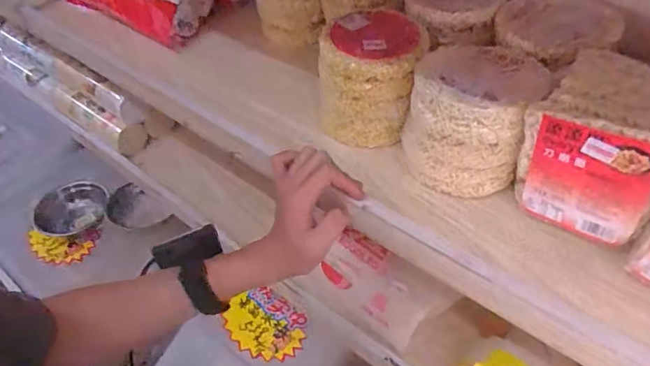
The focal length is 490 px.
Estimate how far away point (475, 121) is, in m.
0.422
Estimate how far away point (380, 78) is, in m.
0.477
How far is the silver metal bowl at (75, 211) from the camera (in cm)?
93.5
